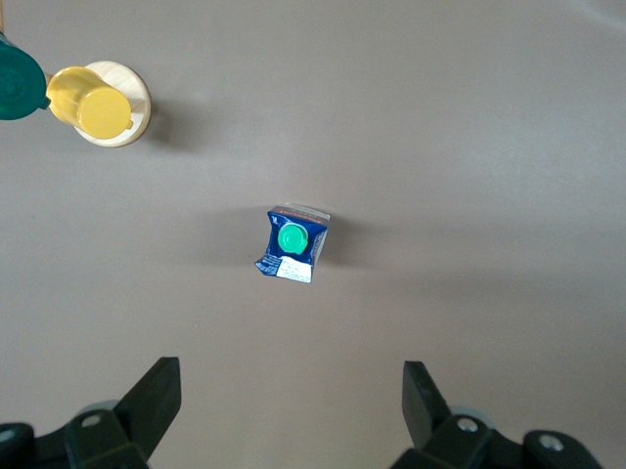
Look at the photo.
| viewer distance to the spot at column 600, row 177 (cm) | 59.3 |
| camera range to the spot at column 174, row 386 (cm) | 14.7 |
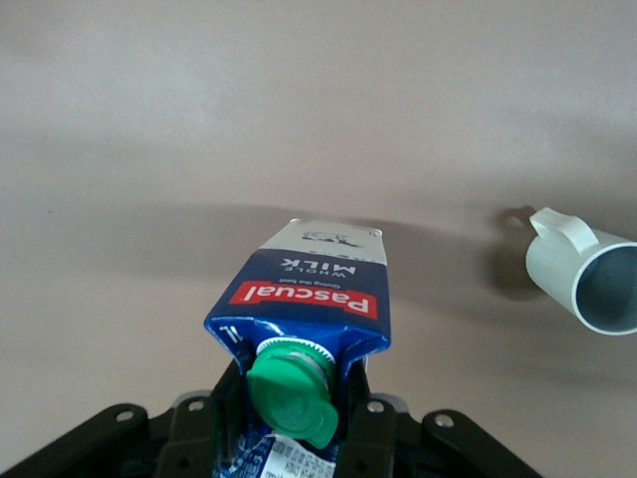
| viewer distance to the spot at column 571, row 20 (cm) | 35.5 |
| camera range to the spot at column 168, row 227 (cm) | 43.5 |
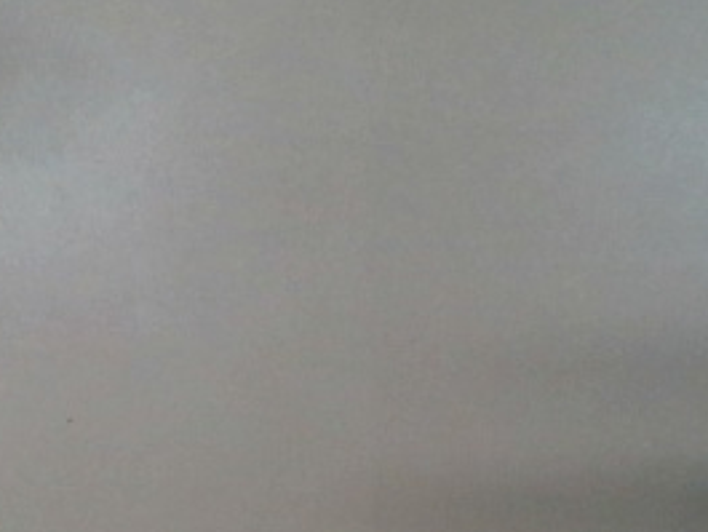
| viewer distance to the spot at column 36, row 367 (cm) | 62.6 |
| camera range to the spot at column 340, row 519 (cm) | 64.0 |
